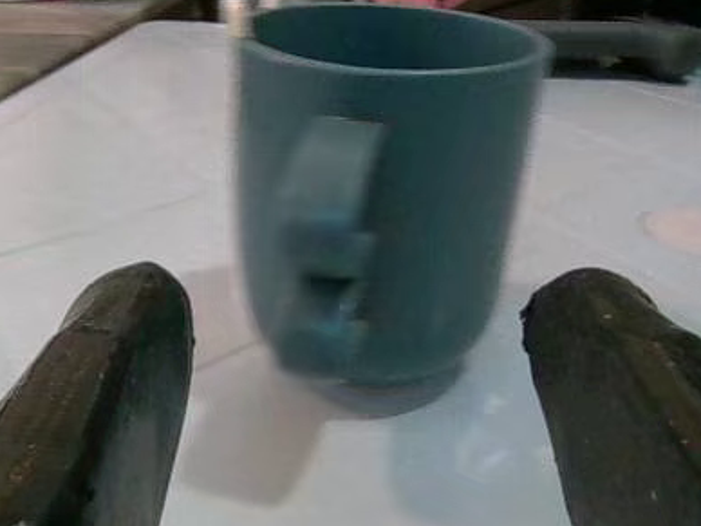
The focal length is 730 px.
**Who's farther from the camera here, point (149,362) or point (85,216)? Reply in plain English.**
It's point (85,216).

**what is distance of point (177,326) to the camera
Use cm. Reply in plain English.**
Depth: 9.5 cm.

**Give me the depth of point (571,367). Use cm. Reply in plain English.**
It's about 9.1 cm away.

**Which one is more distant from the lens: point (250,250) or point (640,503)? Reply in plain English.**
The farther one is point (250,250).

